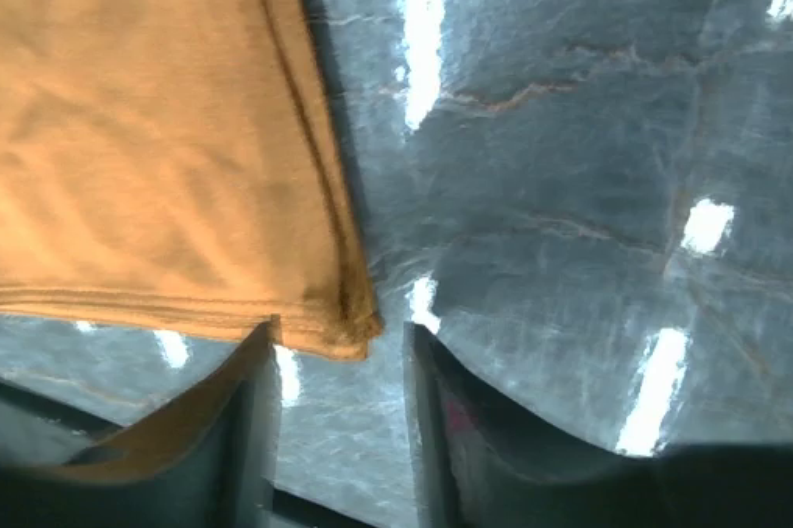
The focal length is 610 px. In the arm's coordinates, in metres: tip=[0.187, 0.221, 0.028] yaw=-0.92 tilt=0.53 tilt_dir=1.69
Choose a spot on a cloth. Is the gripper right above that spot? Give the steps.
Cloth: pixel (95, 140)
Going straight down, the gripper lands at: (363, 307)
Offset right in the picture ≈ -0.080 m
Offset up in the picture ≈ 0.032 m
Picture right, in the arm's axes = (cos(yaw), sin(yaw)) = (cos(-0.92), sin(-0.92)) = (0.606, -0.796)
Picture up, in the arm's axes = (-sin(yaw), cos(yaw)) = (0.796, 0.606)
Move = offset right · picture right + offset up · picture up = -0.080 · (0.606, -0.796) + 0.032 · (0.796, 0.606) = (-0.023, 0.083) m
Goal = tip + move = (0.187, 0.221) + (-0.023, 0.083) = (0.164, 0.304) m
Distance to move = √((-0.023)² + 0.083²) = 0.086 m
Lined up (within 0.02 m)? 0.086 ≥ 0.02, so no
